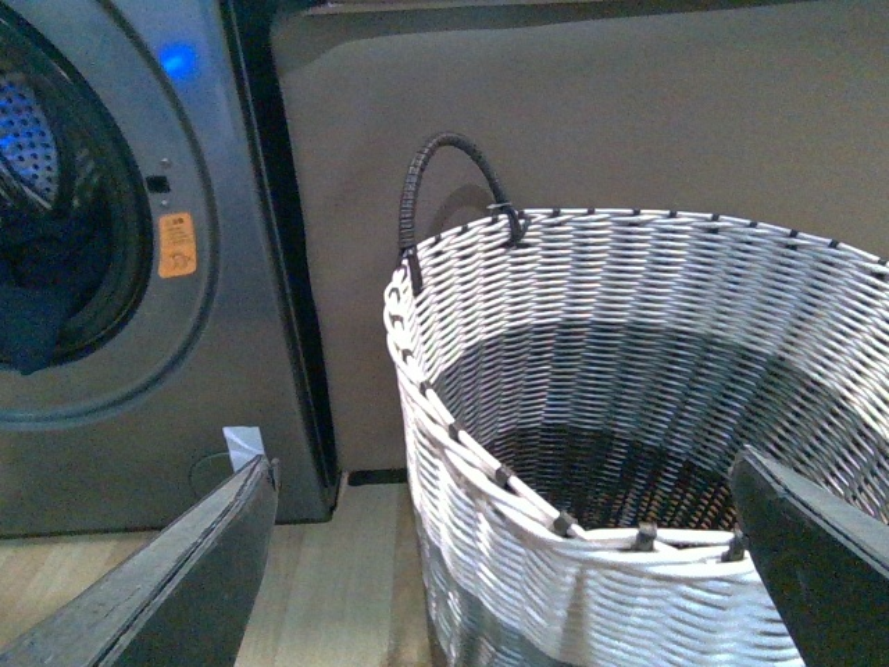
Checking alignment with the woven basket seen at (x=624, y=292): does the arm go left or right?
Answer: right
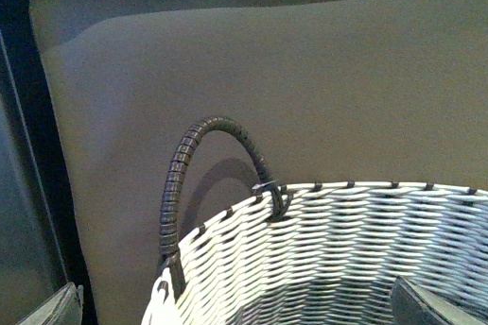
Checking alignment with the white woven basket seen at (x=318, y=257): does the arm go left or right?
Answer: right
